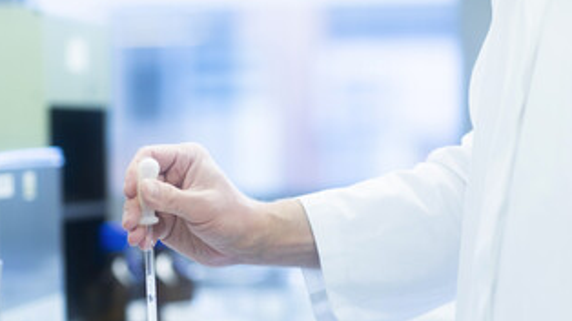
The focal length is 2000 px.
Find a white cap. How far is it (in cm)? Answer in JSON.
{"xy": [146, 174], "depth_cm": 156.9}
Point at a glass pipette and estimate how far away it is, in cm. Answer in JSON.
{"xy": [152, 303], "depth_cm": 158.1}
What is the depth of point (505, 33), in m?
1.529
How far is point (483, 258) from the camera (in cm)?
148.9
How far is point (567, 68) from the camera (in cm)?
148.5
